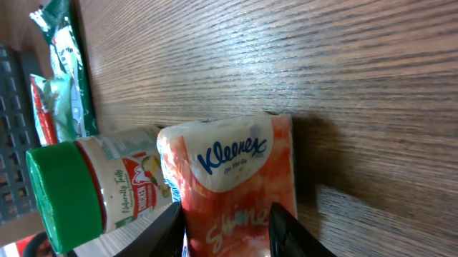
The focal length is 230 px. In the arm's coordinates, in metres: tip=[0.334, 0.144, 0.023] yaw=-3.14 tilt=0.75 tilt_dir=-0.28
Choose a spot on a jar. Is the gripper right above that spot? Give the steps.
Jar: at (101, 188)
Spot straight below the gripper: (226, 212)
Gap right in the picture ≈ -0.078 m
Gap up in the picture ≈ -0.010 m (measured parallel to the ground, though from here the point appears above the landing spot)
Picture right, in the arm's axes = (cos(yaw), sin(yaw)) = (cos(-3.14), sin(-3.14)) = (-1.000, -0.002)
Picture up, in the arm's axes = (-sin(yaw), cos(yaw)) = (0.002, -1.000)
Move = gap right × picture right + gap up × picture up = -0.078 × (-1.000, -0.002) + (-0.010) × (0.002, -1.000) = (0.078, 0.010) m
Goal = tip + move = (0.334, 0.144) + (0.078, 0.010) = (0.412, 0.154) m
Distance to move = √(0.078² + 0.010²) = 0.079 m
Lined up (within 0.02 m)? 0.079 ≥ 0.02, so no
